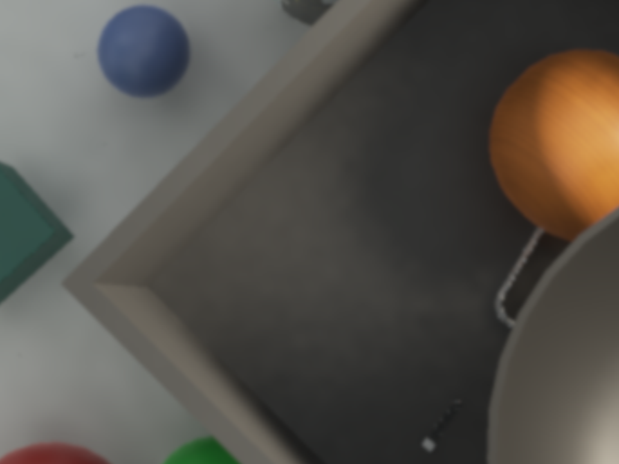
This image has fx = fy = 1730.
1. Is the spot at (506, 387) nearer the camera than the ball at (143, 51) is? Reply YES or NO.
YES.
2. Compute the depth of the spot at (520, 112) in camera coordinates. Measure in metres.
0.676 m.
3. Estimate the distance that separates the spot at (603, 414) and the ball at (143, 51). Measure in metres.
0.236 m.
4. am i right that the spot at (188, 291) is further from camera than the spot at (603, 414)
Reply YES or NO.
YES.
